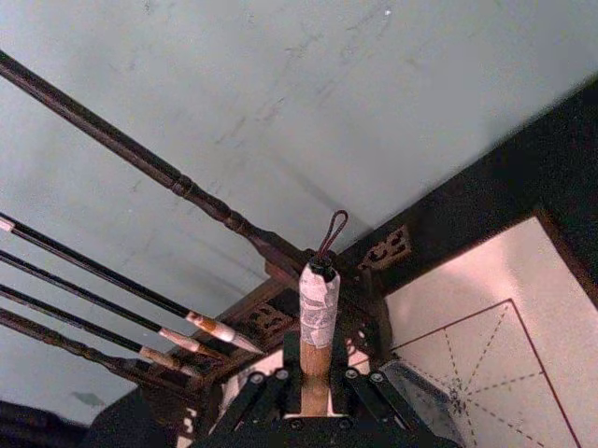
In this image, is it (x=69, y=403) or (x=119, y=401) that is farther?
(x=69, y=403)

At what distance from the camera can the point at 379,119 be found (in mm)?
325

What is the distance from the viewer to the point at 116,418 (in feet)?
2.361

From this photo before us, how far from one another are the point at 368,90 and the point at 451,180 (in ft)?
0.404

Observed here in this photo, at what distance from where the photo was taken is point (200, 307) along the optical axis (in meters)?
0.533

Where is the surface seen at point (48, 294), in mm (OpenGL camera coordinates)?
(-361, -102, -529)

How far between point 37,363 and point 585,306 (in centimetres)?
83.2

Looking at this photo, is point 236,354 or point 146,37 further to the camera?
point 236,354

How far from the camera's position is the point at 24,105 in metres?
0.331

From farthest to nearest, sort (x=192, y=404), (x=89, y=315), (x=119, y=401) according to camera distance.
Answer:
(x=119, y=401), (x=89, y=315), (x=192, y=404)

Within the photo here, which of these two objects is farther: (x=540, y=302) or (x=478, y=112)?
(x=478, y=112)

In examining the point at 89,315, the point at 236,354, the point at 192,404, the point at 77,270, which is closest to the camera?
the point at 236,354

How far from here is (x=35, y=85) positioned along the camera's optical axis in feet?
0.625

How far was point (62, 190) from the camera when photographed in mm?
396

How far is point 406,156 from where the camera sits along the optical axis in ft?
1.142

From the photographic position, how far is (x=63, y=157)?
366 mm

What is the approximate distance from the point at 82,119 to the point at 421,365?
27.3cm

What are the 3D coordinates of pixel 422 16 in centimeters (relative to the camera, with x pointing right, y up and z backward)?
(9.3, 15.3, -26.8)

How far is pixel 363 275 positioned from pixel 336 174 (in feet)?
0.342

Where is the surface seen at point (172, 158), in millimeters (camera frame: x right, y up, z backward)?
(-122, 65, -361)

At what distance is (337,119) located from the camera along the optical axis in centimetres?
32.7

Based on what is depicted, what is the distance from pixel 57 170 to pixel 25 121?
0.054 metres

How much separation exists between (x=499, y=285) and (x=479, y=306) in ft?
0.066
